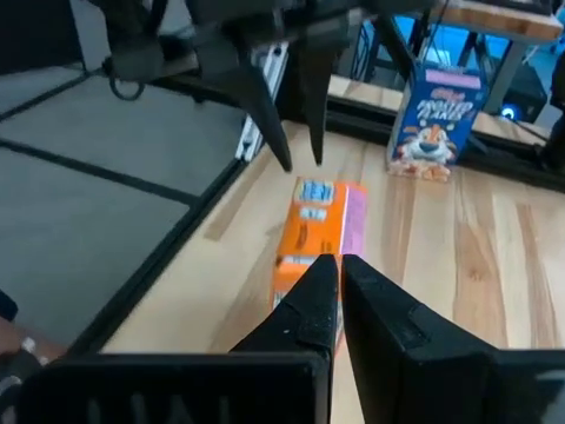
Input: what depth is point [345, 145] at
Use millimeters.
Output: 490 millimeters
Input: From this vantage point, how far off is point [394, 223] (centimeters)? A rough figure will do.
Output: 38 centimeters
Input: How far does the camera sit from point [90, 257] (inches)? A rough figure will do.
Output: 53 inches
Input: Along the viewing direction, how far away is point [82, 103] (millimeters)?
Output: 2199 millimeters
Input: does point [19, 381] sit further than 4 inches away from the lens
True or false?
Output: true
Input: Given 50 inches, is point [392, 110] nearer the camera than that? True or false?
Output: true
